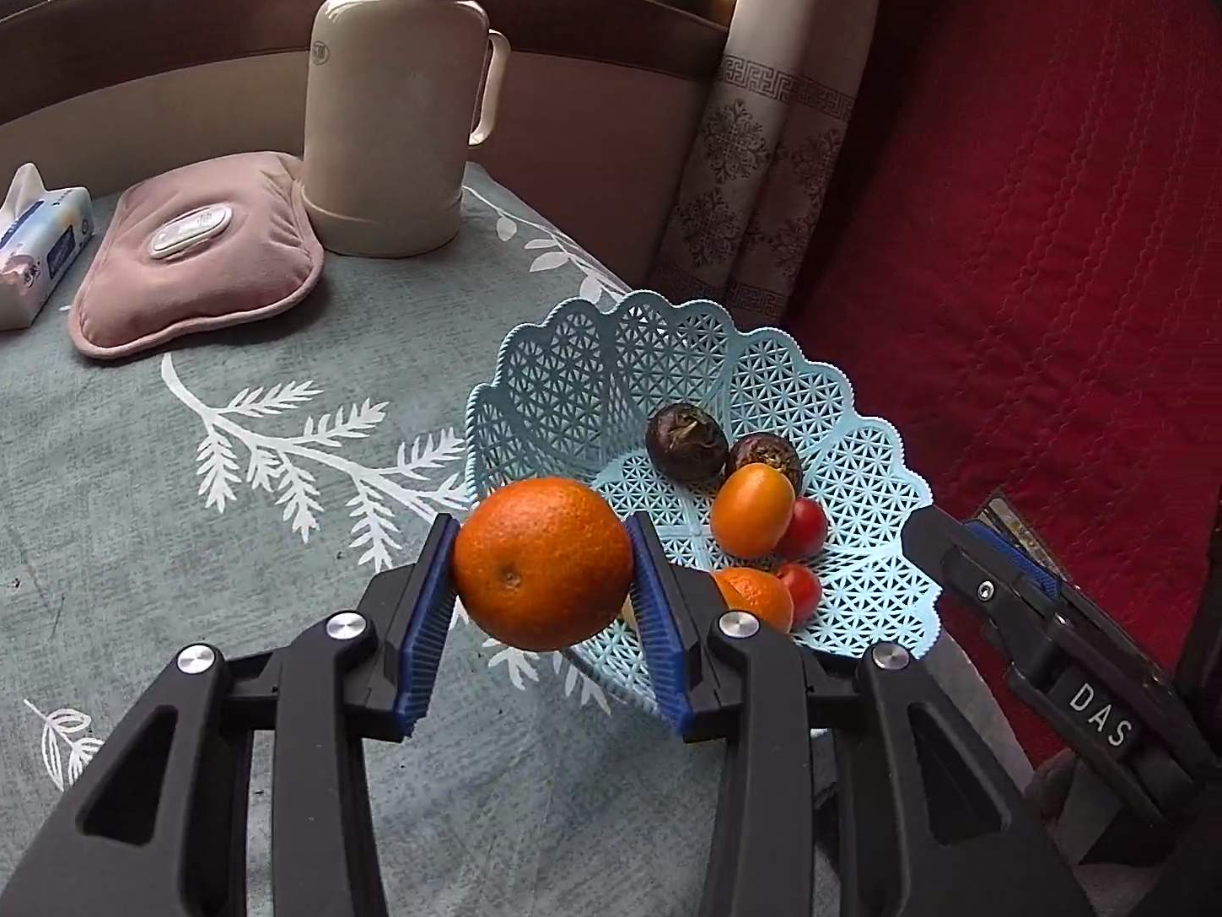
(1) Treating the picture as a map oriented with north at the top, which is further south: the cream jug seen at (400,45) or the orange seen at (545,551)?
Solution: the orange
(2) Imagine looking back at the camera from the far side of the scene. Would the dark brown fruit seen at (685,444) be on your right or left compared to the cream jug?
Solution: left
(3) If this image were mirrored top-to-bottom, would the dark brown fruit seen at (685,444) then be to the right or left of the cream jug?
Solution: right
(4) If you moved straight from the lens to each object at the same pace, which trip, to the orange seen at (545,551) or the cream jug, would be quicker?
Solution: the orange
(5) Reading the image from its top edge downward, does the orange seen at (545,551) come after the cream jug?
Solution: yes
